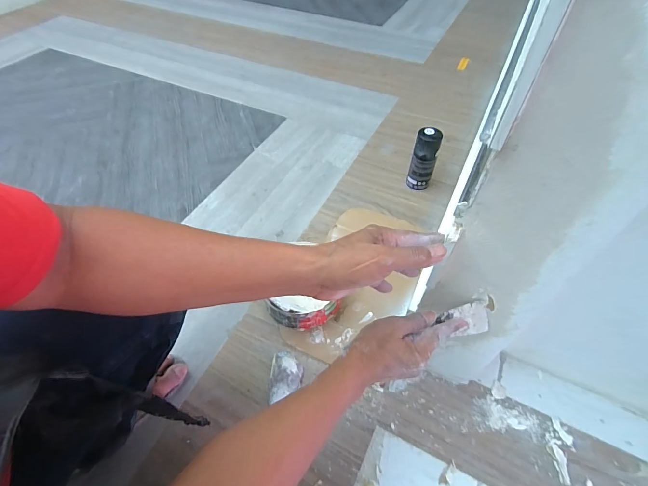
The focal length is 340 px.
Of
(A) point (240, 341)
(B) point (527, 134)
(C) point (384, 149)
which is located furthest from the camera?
(C) point (384, 149)

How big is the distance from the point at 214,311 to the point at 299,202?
14.60 inches

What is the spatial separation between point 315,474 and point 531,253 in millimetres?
477

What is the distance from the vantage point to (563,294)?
1.655 ft

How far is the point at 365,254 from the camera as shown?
0.31 m

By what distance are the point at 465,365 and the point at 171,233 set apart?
0.51 m

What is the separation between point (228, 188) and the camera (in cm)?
97.3

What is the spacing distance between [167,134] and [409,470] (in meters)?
1.21

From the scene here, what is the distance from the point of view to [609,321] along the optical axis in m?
0.50

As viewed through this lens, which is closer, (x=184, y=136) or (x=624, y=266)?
(x=624, y=266)

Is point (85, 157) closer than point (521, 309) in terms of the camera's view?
No

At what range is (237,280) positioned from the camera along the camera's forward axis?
0.32 meters

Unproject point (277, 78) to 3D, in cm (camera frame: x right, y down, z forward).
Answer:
(-18.2, -64.9, 134.8)

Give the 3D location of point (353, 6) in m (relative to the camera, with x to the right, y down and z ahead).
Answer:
(0.158, -1.266, 1.821)

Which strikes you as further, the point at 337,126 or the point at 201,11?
the point at 201,11

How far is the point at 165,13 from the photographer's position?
1.77m

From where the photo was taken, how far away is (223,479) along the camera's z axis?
0.32 m

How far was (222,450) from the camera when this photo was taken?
0.34 meters

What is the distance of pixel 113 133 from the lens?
114.0 centimetres

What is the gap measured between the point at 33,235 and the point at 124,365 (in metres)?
0.18

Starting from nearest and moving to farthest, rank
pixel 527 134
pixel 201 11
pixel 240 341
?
pixel 527 134 → pixel 240 341 → pixel 201 11

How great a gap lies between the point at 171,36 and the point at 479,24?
4.729 ft

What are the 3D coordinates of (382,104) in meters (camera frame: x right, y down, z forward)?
(0.206, -0.485, 1.197)
